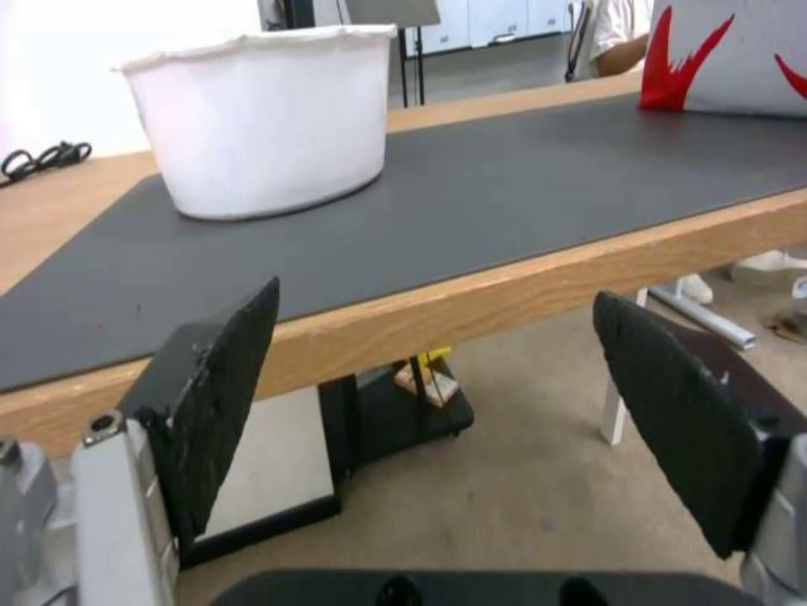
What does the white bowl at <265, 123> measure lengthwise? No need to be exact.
19 centimeters
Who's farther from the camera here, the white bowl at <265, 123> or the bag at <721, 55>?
the bag
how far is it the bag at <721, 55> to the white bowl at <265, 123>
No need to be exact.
46 centimeters
